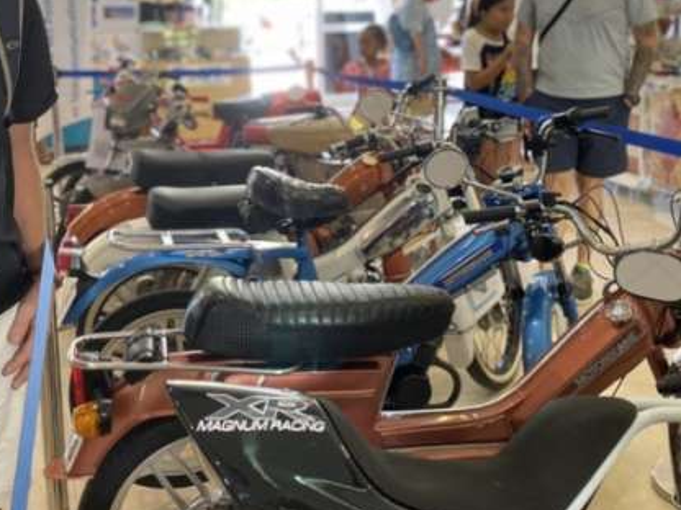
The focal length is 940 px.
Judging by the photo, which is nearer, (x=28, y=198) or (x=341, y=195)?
(x=28, y=198)

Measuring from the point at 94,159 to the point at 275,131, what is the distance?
4.01 ft

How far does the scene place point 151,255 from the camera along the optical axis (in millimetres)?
2802

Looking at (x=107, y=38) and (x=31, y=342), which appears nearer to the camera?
(x=31, y=342)

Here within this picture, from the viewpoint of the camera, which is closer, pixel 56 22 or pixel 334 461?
pixel 334 461

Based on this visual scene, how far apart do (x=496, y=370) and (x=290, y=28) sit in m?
8.95

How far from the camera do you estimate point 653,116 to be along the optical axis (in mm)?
5901

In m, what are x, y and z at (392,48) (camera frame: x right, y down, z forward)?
(0.36, -1.43, 6.45)

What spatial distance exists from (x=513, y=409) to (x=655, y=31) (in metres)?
2.24

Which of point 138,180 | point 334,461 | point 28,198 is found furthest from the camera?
point 138,180

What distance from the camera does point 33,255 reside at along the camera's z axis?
1543 millimetres

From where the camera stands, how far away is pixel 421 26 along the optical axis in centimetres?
606

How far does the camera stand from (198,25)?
29.9 ft

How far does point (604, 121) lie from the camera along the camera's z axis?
12.5ft

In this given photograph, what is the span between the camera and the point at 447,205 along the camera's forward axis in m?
2.88

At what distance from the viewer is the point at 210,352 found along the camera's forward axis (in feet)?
5.92

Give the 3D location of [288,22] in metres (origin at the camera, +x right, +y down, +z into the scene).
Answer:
(-0.64, -2.88, 11.43)

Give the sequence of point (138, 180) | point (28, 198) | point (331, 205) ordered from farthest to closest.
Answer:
point (138, 180), point (331, 205), point (28, 198)

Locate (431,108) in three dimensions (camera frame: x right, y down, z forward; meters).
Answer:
(0.50, -0.82, 5.22)

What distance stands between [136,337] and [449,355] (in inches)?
47.8

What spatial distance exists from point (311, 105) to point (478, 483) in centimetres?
408

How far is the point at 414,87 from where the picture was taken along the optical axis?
359cm

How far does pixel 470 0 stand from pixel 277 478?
468 cm
